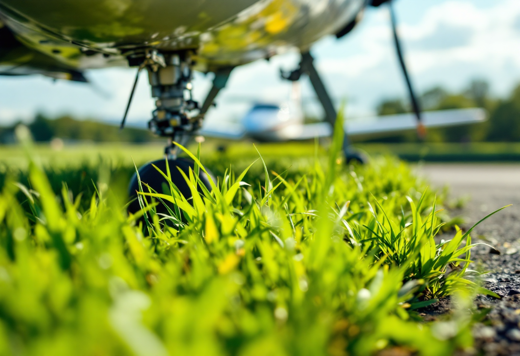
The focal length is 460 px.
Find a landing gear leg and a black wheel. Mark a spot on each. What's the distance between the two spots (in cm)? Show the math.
Landing gear leg: pixel (173, 118), depth: about 226.6 cm
Black wheel: pixel (161, 182), depth: about 203.5 cm
Difference in the image plane: about 31.0 cm
Depth difference = 226.6 - 203.5 = 23.1 cm
Straight-line distance = sqrt(difference in the image plane^2 + depth difference^2) = sqrt(31.0^2 + 23.1^2) = 38.7 cm
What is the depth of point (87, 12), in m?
1.921
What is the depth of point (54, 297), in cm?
151.2
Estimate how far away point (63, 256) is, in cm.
158.4
